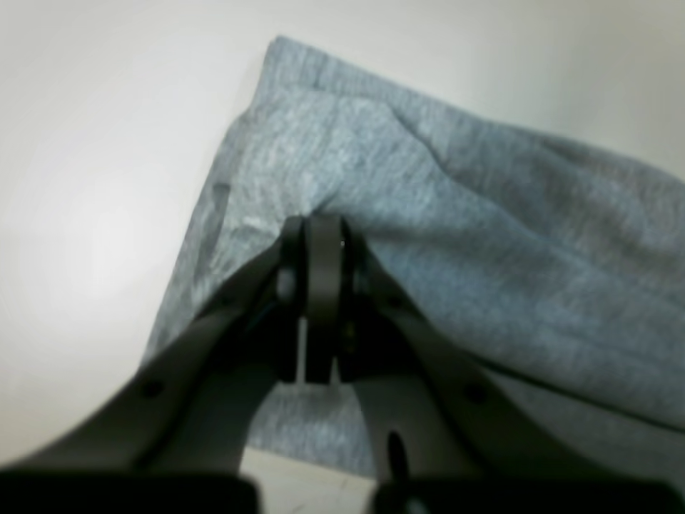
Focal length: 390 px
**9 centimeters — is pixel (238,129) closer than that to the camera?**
no

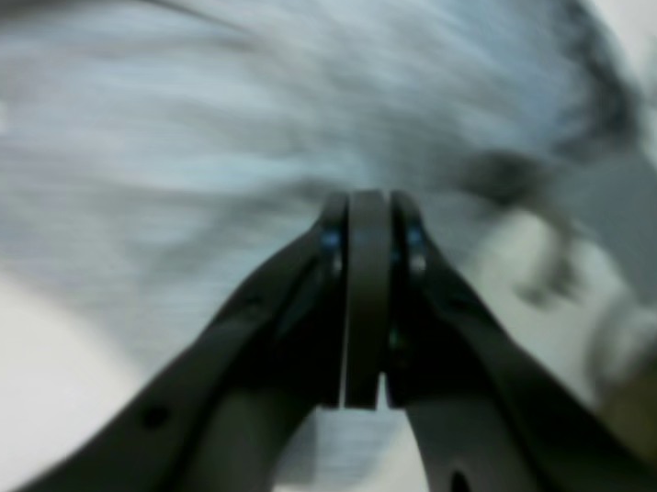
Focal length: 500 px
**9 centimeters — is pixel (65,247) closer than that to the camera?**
no

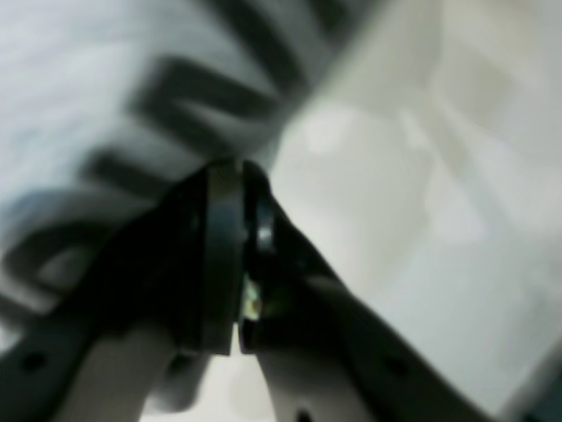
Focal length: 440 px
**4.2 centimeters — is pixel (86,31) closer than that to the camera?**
no

